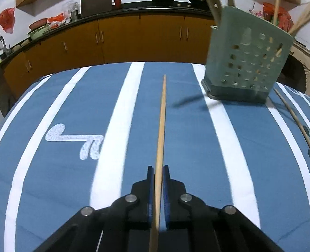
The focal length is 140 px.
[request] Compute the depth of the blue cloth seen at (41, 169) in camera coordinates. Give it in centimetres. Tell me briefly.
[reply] Approximately 12.6 cm.
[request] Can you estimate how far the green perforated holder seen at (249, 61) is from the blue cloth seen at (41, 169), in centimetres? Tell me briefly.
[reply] roughly 30.8 cm
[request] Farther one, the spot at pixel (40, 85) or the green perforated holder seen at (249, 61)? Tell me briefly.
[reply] The spot at pixel (40, 85) is further away.
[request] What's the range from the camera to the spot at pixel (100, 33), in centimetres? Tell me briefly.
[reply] Roughly 105.2 cm.
